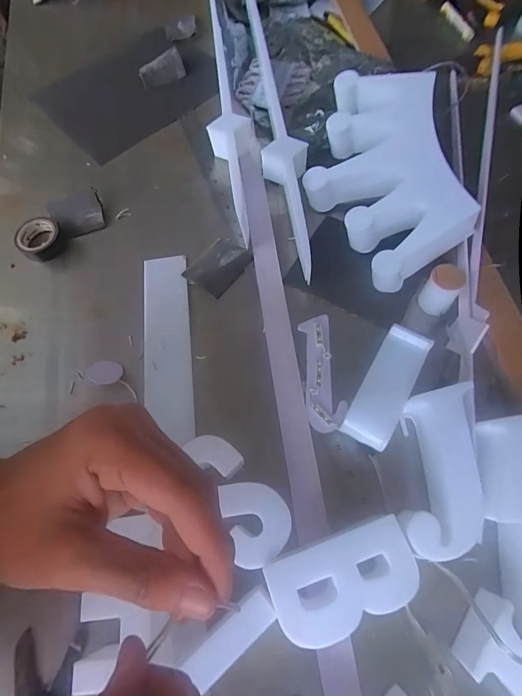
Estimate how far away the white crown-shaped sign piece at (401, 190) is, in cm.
43.8
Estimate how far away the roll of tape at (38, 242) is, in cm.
48.0
